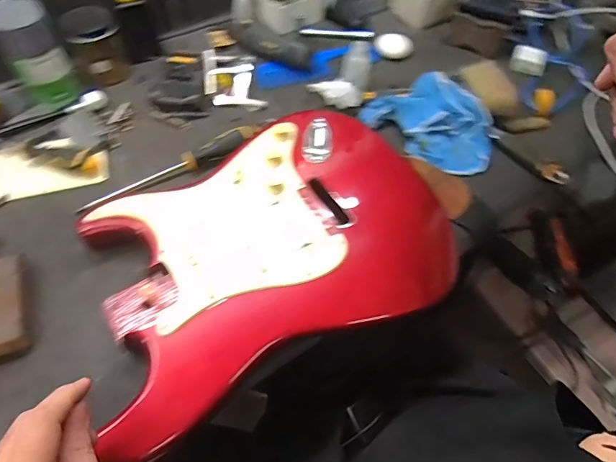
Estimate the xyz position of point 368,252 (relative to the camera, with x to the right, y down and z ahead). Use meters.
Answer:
(0.069, 0.025, 0.467)

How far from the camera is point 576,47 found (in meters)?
0.778

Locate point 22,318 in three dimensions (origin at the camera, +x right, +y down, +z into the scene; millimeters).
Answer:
(-293, 90, 413)

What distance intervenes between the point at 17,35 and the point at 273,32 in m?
0.387

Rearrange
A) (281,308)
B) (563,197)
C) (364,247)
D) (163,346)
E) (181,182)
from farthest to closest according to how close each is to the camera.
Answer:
(563,197) > (181,182) > (364,247) > (281,308) > (163,346)

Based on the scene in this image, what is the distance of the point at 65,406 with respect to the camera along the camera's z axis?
27.7 cm

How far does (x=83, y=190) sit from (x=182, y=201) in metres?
0.172

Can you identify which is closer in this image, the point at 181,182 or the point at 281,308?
the point at 281,308

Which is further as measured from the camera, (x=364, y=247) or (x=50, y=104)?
(x=50, y=104)

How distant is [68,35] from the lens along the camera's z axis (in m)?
0.569

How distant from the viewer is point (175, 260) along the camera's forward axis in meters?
0.429

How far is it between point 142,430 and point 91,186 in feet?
1.131

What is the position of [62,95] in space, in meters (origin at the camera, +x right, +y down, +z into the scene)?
(-0.384, -0.212, 0.629)

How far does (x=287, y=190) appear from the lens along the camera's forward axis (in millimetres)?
491

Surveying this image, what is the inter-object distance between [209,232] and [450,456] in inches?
12.52

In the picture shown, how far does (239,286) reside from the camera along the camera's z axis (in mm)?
420

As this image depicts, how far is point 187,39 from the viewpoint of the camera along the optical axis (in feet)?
2.351

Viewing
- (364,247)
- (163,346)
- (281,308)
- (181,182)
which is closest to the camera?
(163,346)

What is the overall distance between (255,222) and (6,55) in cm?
40.9

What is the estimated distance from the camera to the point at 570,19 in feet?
2.463

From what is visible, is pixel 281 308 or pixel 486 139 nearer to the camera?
pixel 281 308

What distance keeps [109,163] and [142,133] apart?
0.215ft

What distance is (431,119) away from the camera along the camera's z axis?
1.931 ft
